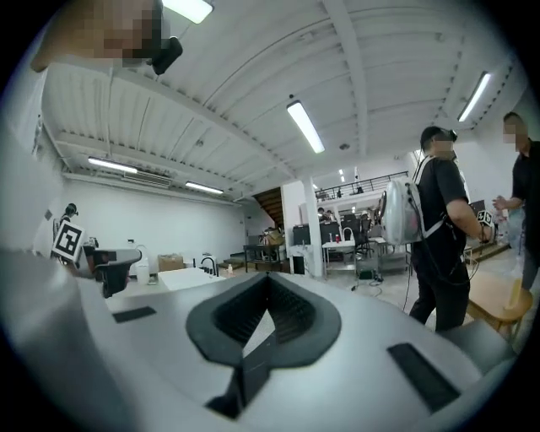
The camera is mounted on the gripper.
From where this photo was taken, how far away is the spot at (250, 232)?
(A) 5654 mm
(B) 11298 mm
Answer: A
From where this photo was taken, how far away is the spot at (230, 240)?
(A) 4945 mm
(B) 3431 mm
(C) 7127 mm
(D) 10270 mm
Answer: A
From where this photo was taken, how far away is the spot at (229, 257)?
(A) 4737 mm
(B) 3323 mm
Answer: A
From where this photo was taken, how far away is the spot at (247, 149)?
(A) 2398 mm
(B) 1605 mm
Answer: A
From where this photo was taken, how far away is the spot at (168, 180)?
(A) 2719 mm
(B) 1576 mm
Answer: A
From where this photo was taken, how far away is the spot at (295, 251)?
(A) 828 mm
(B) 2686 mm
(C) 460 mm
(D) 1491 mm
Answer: B
